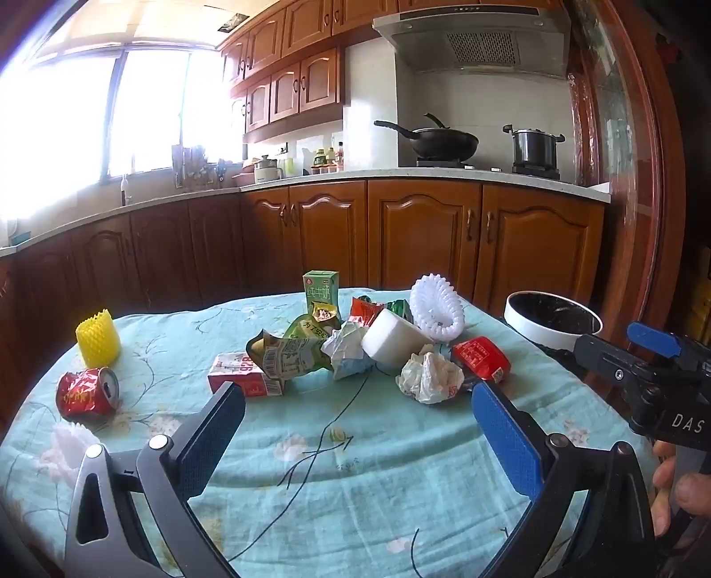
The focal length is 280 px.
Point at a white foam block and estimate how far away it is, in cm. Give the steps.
Location: (393, 340)
Opposite edges: (375, 363), (410, 322)
Span in the image = sqrt((410 - 375)^2 + (363 - 322)^2) = 54 px
Actual span ≈ 6.5 cm
Distance = focal length * actual span / span in the image = 280 * 6.5 / 54 = 33.7 cm
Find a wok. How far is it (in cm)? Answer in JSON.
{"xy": [440, 142], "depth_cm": 102.0}
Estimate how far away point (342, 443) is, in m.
0.246
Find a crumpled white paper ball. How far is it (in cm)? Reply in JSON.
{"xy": [429, 376], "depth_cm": 27.9}
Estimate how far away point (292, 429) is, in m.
0.263
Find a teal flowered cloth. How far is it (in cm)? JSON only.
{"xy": [356, 467], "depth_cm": 21.8}
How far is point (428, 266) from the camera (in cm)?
108.5
